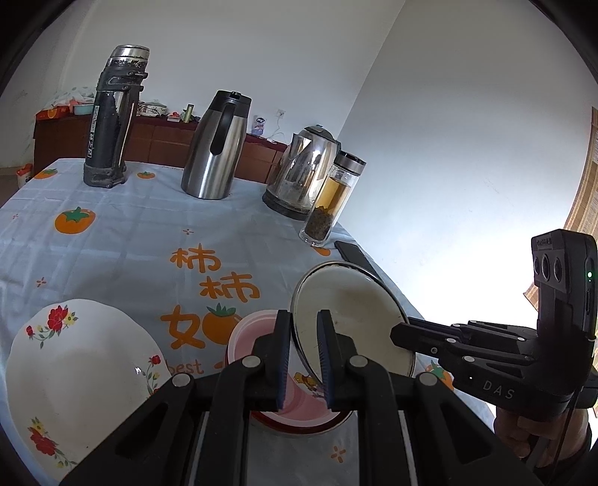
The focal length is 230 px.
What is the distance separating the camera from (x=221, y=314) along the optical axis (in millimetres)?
265

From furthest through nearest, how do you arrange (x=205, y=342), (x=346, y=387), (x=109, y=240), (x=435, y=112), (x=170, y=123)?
1. (x=170, y=123)
2. (x=435, y=112)
3. (x=109, y=240)
4. (x=205, y=342)
5. (x=346, y=387)

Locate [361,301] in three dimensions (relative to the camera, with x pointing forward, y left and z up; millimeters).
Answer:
(172, -46, -34)

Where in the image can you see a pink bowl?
(254, 337)

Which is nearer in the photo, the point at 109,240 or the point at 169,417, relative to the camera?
the point at 169,417

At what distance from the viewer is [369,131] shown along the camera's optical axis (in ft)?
6.911

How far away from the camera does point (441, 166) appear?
1.408m

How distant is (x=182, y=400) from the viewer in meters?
0.055

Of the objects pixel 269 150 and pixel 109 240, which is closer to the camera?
pixel 109 240

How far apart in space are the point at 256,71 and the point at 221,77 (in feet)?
1.211

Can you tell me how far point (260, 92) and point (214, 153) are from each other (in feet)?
7.118

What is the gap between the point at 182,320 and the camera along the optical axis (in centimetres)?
23.2

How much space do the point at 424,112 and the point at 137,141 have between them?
8.336ft

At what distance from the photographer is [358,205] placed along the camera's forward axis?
2216 mm

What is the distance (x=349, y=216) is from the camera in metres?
2.325

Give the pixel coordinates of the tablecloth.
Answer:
(150, 243)

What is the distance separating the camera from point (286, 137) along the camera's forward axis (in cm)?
237.8

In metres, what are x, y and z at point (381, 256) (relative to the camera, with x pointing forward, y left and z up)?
(1.910, -0.684, 0.011)

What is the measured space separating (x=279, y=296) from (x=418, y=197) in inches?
65.55
